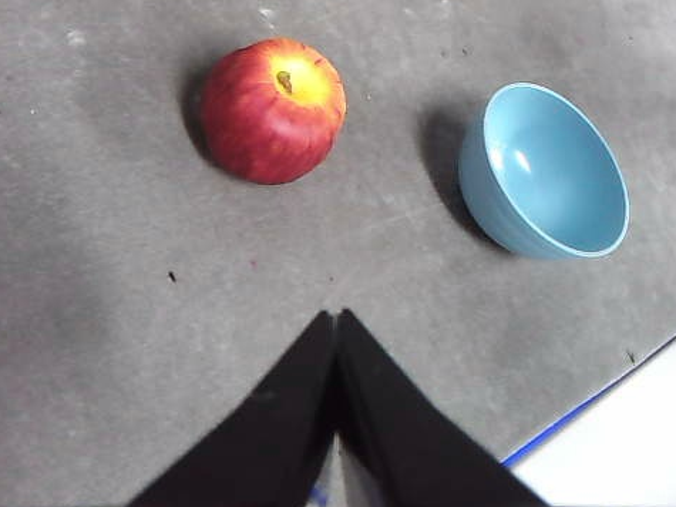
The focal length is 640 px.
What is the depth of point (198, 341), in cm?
30.8
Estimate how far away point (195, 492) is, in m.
0.070
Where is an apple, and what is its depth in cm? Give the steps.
Pixel: (273, 96)
Opposite edges: (206, 134), (342, 89)
Size in the image = √((342 − 206)² + (134 − 89)²) = 143 px
True size ≈ 7.4 cm
Depth = focal length × true size / size in the image = 640 × 7.4 / 143 = 33.1 cm
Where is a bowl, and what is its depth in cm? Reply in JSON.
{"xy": [542, 185], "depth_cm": 47.2}
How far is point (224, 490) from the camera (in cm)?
7.0
